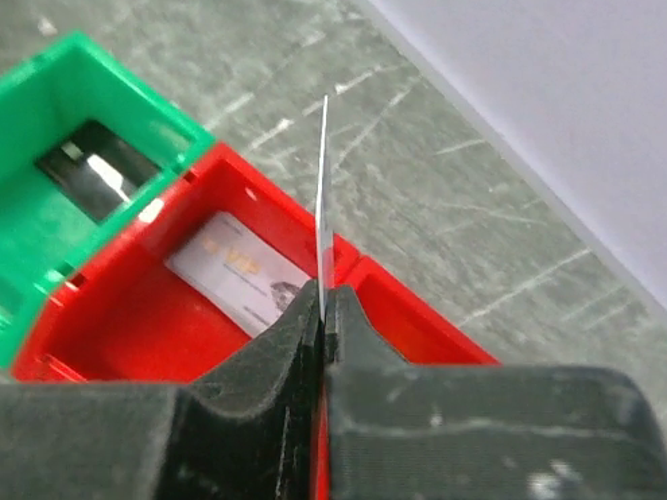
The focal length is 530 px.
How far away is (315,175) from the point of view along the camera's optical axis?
453 mm

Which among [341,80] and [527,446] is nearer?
[527,446]

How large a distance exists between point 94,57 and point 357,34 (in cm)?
27.4

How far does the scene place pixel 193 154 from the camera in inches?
13.40

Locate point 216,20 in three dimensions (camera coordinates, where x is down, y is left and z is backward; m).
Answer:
(-0.211, 0.108, -0.482)

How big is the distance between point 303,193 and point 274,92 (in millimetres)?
102

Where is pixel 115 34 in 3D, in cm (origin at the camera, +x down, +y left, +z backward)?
(-18.3, 18.6, -44.6)

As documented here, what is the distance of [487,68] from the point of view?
0.508m

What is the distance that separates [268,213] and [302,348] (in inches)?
10.74

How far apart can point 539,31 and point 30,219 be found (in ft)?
1.419

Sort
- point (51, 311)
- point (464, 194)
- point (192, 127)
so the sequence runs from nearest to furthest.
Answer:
point (51, 311) → point (192, 127) → point (464, 194)

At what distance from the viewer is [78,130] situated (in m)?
0.399

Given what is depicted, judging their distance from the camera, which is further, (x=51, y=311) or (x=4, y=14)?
(x=4, y=14)

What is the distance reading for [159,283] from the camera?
37.7 cm

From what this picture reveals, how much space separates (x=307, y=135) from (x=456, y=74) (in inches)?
7.18

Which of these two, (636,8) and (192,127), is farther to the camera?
(636,8)

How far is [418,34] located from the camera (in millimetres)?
539

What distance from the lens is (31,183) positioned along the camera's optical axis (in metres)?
0.379

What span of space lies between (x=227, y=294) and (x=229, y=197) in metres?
0.068

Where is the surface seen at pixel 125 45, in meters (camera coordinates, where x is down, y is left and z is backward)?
(-0.174, 0.176, -0.446)

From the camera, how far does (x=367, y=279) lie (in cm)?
34.8

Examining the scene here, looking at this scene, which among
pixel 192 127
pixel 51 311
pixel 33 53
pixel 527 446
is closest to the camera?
pixel 527 446

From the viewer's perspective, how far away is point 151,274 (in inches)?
14.74
